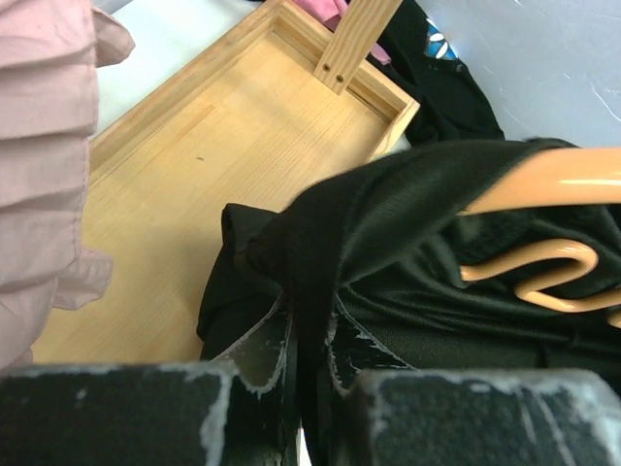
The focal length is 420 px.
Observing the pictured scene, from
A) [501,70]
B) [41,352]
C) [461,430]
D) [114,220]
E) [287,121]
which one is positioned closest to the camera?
[461,430]

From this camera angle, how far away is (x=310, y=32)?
54.3cm

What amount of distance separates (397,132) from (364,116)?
7.1 cm

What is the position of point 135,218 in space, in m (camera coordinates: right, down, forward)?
(-0.174, -0.014, 0.419)

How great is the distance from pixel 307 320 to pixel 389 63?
577mm

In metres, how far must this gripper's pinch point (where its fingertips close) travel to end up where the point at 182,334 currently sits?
0.287

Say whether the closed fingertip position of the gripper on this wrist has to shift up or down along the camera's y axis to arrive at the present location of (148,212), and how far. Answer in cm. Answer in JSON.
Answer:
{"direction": "up", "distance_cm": 4.0}

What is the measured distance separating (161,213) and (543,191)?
39.4 centimetres

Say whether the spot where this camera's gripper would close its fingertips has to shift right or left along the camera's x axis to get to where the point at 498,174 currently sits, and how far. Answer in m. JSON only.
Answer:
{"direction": "right", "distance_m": 0.043}

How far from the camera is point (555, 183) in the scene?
0.302 feet

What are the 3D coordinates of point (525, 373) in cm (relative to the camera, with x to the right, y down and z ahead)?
(1.7, 1.1, 3.4)

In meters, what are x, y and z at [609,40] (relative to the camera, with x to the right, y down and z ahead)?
(0.367, -0.236, 0.507)

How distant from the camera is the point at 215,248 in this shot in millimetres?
438

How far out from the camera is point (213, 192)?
0.459 m

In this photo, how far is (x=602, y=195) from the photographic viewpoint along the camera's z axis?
91 mm

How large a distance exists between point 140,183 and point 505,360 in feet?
1.239

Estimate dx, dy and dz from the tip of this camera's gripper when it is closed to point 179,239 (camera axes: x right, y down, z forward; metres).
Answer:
(-0.132, -0.013, 0.279)

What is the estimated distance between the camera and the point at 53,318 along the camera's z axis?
1.195 feet

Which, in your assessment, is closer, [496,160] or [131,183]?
[496,160]

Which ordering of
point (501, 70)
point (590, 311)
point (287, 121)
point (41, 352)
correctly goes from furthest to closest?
point (501, 70) → point (287, 121) → point (41, 352) → point (590, 311)

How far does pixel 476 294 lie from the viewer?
0.160m

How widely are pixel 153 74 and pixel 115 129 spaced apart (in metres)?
0.127

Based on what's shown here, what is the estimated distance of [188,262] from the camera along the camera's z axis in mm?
423

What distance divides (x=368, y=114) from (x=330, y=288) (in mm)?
515

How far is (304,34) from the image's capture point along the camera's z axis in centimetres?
54.9

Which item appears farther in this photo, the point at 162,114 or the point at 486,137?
the point at 486,137

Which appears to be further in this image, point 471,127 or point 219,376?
point 471,127
